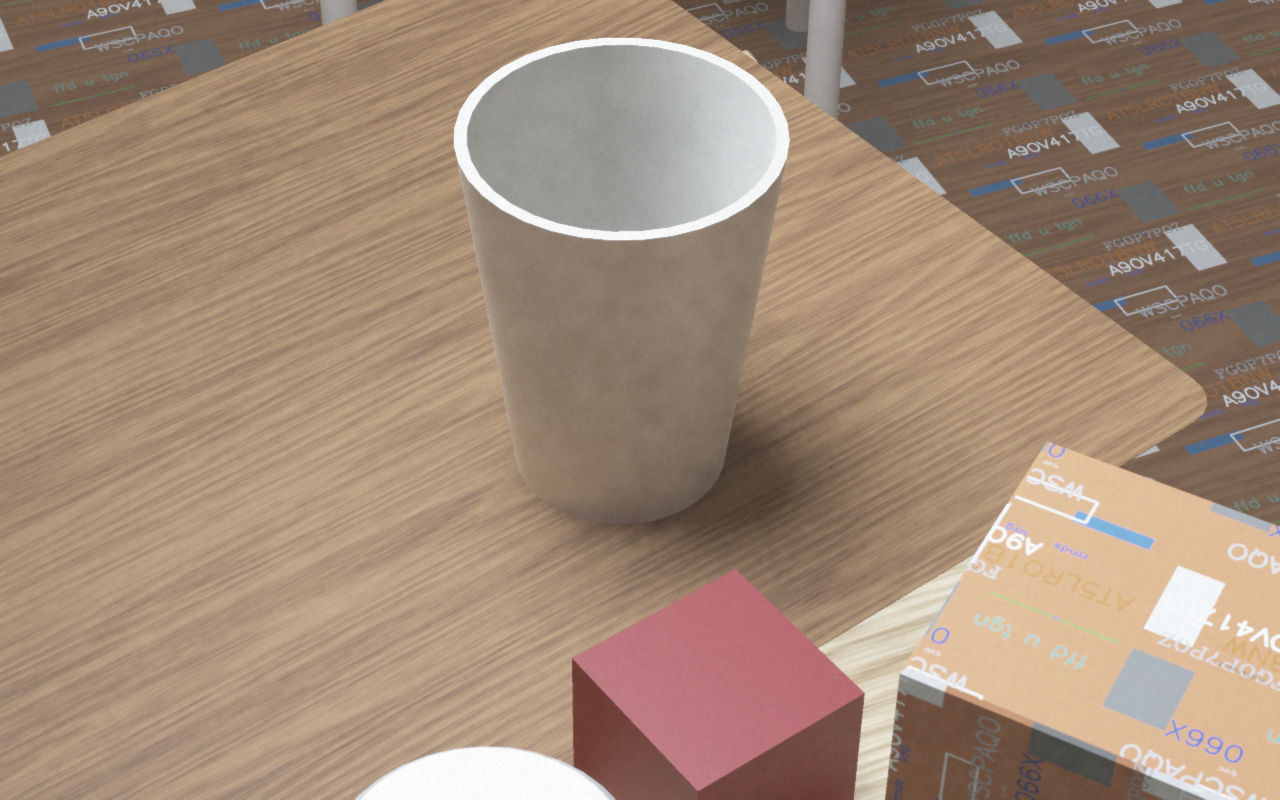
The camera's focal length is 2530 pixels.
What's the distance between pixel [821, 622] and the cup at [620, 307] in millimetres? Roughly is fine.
101
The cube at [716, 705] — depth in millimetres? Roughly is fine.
560
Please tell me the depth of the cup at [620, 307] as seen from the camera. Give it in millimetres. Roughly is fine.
602
